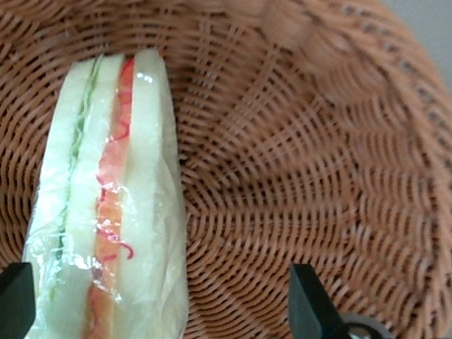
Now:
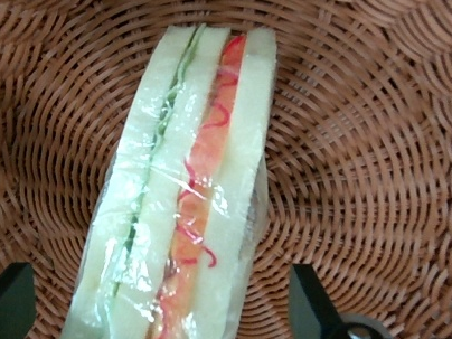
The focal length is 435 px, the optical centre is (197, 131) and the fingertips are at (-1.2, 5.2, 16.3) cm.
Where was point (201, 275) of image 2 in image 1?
[122, 267]
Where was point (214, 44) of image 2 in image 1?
[111, 70]
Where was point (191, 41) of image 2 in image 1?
[93, 72]
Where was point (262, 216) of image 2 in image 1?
[175, 208]
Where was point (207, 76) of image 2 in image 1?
[107, 98]
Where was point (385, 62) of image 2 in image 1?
[266, 56]
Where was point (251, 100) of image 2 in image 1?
[144, 111]
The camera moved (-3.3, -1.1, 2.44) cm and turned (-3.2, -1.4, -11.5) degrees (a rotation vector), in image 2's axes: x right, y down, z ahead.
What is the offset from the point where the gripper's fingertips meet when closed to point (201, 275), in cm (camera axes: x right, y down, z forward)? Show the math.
In image 1: (122, 267)
Lens distortion: small
Corrected for the turn = (122, 267) rotated by (3.2, 1.4, 11.5) degrees = (111, 224)
Parallax in x = 111 - 201 = -90 px
Pixels from centre = 111 - 197 = -86 px
Depth = (focal length * move right - pixels from centre * move ahead) / parallax = (435 * (-3.3) - (-86) * 2.44) / (-90) = (-1435.5 - (-209.84)) / (-90) = -1225.66 / (-90) = 13.6 cm
Right of the camera = (x - centre x) * depth / focal length = (201 - 197) * 13.6 / 435 = 0.1 cm
Down from the camera = (y - centre y) * depth / focal length = (275 - 131) * 13.6 / 435 = 4.5 cm
Offset = (right, down, depth) - fingertips = (0.1, 4.5, 13.6) - (-1.2, 5.2, 16.3) = (1.3, -0.7, -2.7) cm
Is that point where the fingertips would close? maybe
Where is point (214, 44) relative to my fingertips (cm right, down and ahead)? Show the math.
In image 1: (111, 70)
Lens distortion: small
Corrected for the turn = (111, 70) rotated by (3.2, 1.4, 11.5) degrees = (137, 30)
Parallax in x = 137 - 214 = -77 px
Pixels from centre = 137 - 197 = -60 px
Depth = (focal length * move right - pixels from centre * move ahead) / parallax = (435 * (-3.3) - (-60) * 2.44) / (-77) = (-1435.5 - (-146.4)) / (-77) = -1289.1 / (-77) = 16.7 cm
Right of the camera = (x - centre x) * depth / focal length = (214 - 197) * 16.7 / 435 = 0.7 cm
Down from the camera = (y - centre y) * depth / focal length = (44 - 131) * 16.7 / 435 = -3.3 cm
Offset = (right, down, depth) - fingertips = (0.7, -3.3, 16.7) - (-1.2, 5.2, 16.3) = (1.9, -8.5, 0.4) cm
Is that point where the fingertips would close? no
